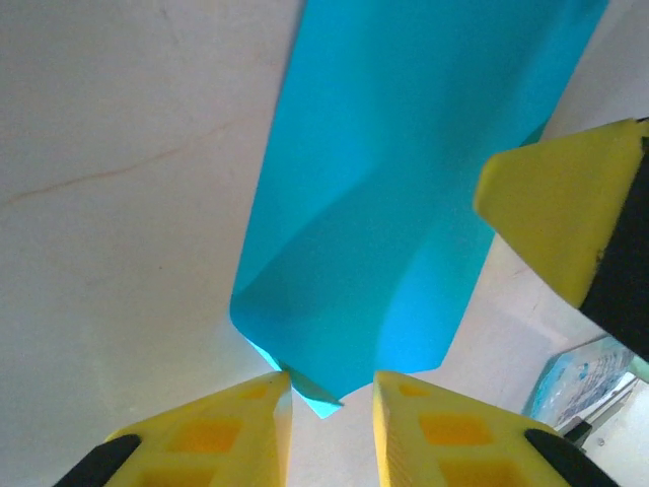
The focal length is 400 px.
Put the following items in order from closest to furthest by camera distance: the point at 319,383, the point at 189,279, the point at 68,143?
the point at 68,143 < the point at 189,279 < the point at 319,383

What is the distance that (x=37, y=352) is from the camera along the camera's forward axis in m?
0.07

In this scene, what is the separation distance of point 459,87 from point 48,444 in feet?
0.39

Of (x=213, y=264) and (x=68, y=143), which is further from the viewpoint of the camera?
(x=213, y=264)

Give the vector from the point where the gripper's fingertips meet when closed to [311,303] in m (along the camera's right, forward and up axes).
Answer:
(-0.005, 0.009, 0.019)

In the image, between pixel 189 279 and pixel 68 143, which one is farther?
pixel 189 279

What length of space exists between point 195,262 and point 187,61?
1.43 inches

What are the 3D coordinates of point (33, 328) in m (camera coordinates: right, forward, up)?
(-0.049, 0.066, -0.014)

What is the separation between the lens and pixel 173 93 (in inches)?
2.50

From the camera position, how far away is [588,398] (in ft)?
1.04

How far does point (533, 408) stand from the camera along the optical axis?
272 millimetres

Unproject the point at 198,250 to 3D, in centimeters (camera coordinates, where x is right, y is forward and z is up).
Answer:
(-2.5, 7.8, -0.1)

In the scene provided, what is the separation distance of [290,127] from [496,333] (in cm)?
15.1

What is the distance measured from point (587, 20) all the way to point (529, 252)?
86 mm

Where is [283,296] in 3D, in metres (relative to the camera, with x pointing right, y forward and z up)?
(-0.010, 0.096, -0.013)

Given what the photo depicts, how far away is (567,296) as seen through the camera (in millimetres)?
73

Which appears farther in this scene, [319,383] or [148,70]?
[319,383]

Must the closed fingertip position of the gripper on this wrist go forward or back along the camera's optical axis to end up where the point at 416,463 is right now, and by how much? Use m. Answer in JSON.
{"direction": "back", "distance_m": 0.038}

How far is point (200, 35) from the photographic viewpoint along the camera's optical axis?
0.06m

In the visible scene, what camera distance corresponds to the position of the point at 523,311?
193 mm

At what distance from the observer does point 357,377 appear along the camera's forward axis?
130 millimetres

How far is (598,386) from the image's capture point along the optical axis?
0.32m

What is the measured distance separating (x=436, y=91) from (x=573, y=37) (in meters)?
0.06

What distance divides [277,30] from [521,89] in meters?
0.08

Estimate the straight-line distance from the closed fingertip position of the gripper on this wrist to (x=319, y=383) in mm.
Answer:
27

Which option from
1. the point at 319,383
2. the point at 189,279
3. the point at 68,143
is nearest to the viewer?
the point at 68,143

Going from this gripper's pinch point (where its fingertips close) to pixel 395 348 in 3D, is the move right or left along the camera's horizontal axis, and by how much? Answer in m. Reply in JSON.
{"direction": "right", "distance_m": 0.023}
